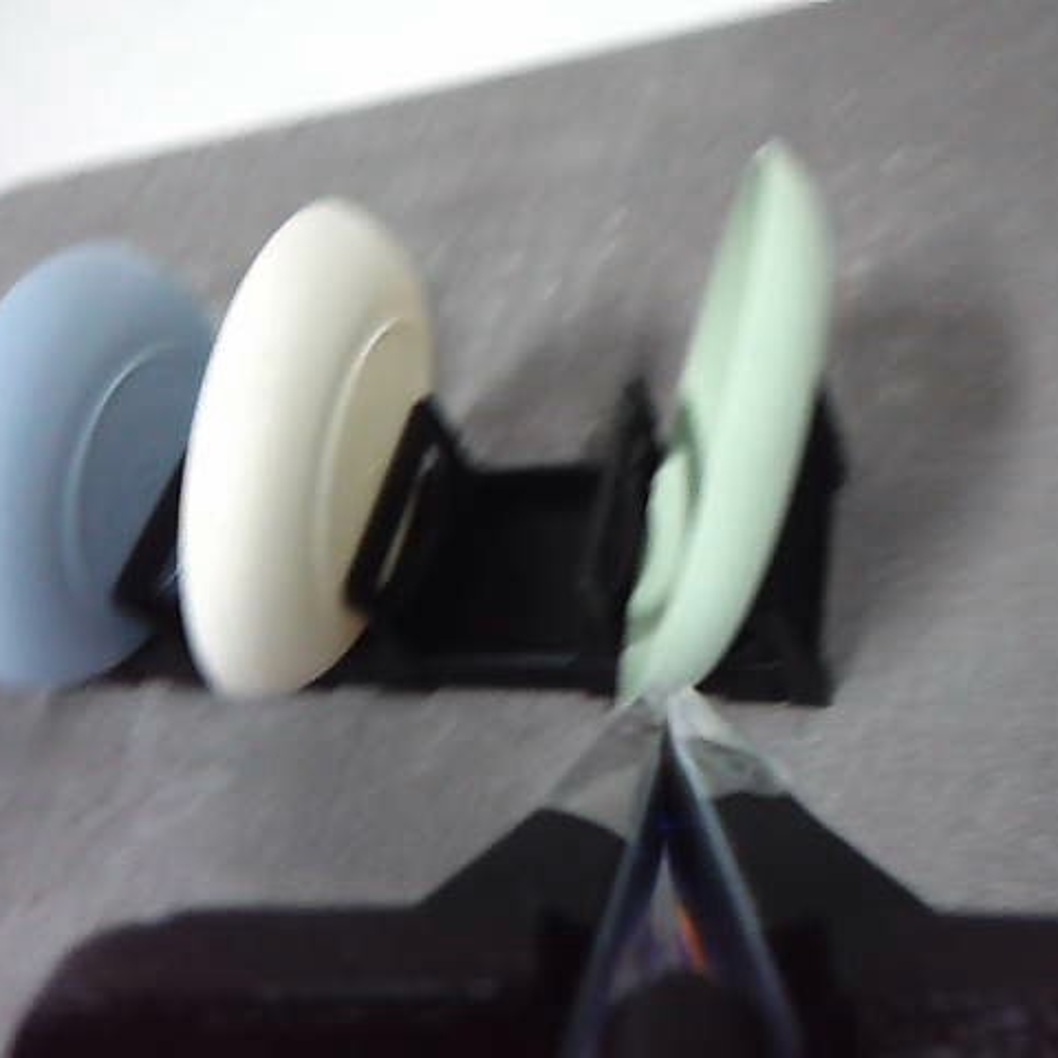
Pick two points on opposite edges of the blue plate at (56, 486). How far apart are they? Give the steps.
Real size ≈ 18.7 cm
Edge pixels: (10, 685), (104, 243)
Size in the image = √((104 - 10)² + (685 - 243)²) = 452 px
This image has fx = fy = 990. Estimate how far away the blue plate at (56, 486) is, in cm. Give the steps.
Distance = focal length · real size / size in the image = 990 · 18.7 / 452 = 41.0 cm
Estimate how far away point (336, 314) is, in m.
0.336
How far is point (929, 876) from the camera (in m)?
0.335
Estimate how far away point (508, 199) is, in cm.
64.8
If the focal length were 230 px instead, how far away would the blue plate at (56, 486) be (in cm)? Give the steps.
Distance = focal length · real size / size in the image = 230 · 18.7 / 452 = 9.5 cm
